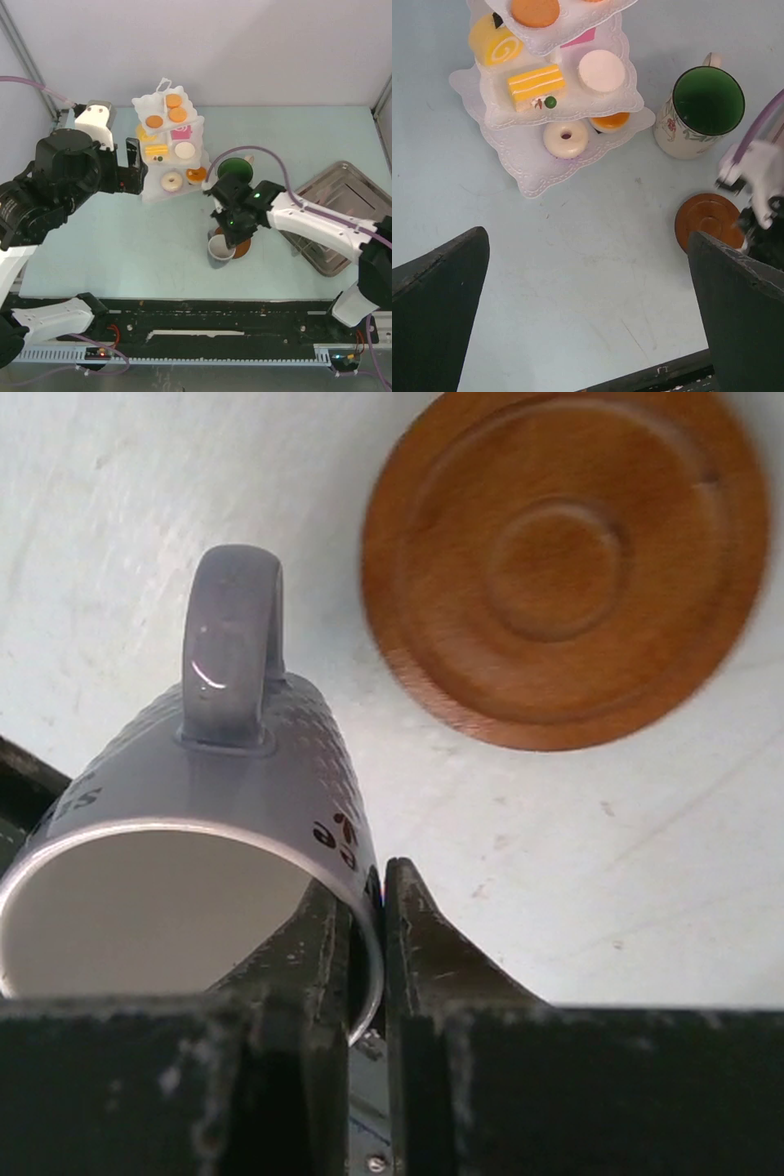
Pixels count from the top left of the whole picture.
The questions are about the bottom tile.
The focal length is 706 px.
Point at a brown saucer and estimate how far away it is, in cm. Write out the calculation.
Pixel: (564, 564)
Opposite edges: (361, 571), (765, 571)
Apparent size = 765 - 361 = 404 px
Actual size ≈ 10.8 cm
Distance from the camera = focal length × actual size / apparent size = 706 × 10.8 / 404 = 18.9 cm
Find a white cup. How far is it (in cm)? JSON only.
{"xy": [196, 858], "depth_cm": 15.6}
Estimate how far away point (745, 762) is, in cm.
22.4
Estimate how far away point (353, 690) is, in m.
0.230
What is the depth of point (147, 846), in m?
0.148
